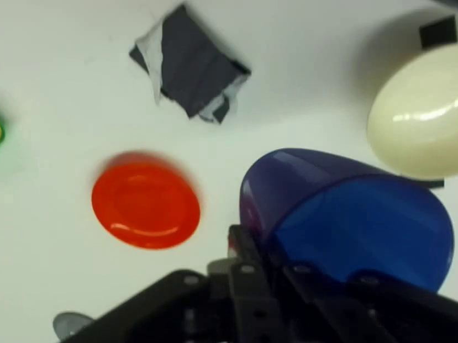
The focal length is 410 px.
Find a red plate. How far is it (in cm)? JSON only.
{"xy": [146, 205], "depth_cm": 35.2}
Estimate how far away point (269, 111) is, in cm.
28.6
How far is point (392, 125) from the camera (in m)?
0.253
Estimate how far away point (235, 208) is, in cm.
34.4
